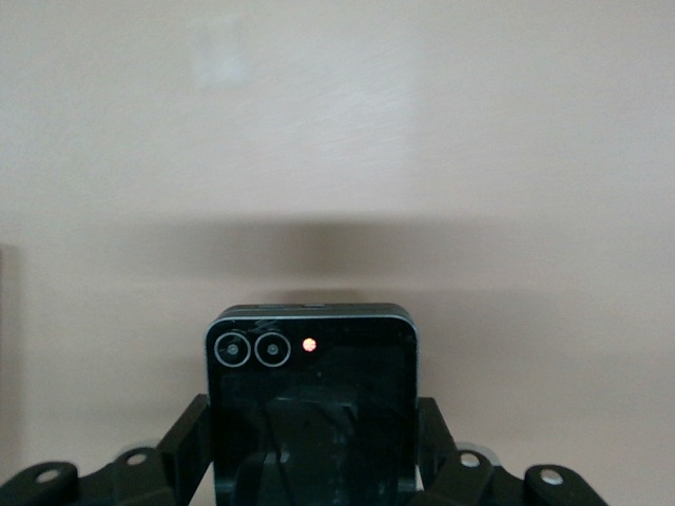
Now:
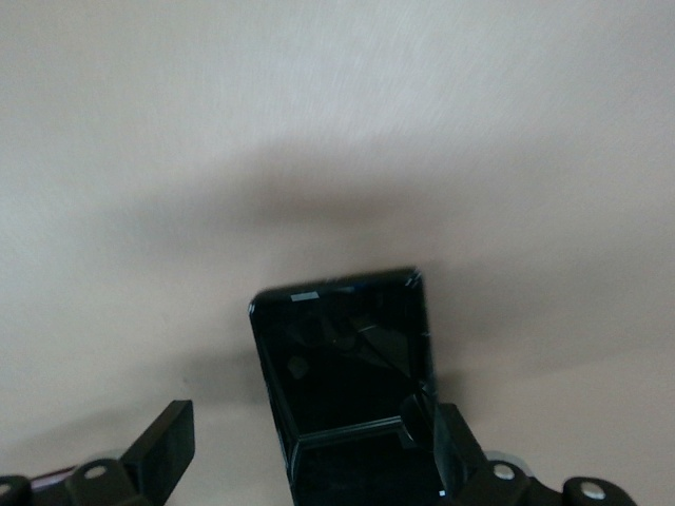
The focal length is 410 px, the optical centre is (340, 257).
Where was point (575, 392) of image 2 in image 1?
[111, 395]
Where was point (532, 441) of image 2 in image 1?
[70, 429]
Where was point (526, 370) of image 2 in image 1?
[71, 363]
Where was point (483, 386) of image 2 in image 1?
[32, 366]
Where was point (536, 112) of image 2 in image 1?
[99, 153]
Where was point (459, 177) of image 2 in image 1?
[31, 183]
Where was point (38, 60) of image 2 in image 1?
out of view
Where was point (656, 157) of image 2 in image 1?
[190, 220]
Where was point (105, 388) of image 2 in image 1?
out of view
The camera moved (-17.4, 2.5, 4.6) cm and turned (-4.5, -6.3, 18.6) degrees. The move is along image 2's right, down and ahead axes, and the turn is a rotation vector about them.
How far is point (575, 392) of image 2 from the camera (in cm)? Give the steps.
In image 1: (111, 395)
Lens distortion: small
Without the rotation = (111, 395) rotated by (4.5, 6.3, -18.6) degrees = (217, 409)
Disparity in x = 217 - 575 = -358 px
Pixels from centre = 217 - 340 = -123 px
Depth = (focal length · move right - pixels from centre · move ahead) / disparity = (410 · (-17.4) - (-123) · 4.6) / (-358) = (-7134 - (-565.8)) / (-358) = -6568.2 / (-358) = 18.3 cm
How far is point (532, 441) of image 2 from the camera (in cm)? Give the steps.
In image 1: (70, 429)
Lens distortion: small
Without the rotation = (70, 429) rotated by (4.5, 6.3, -18.6) degrees = (194, 447)
Disparity in x = 194 - 532 = -338 px
Pixels from centre = 194 - 340 = -146 px
Depth = (focal length · move right - pixels from centre · move ahead) / disparity = (410 · (-17.4) - (-146) · 4.6) / (-338) = (-7134 - (-671.6)) / (-338) = -6462.4 / (-338) = 19.1 cm
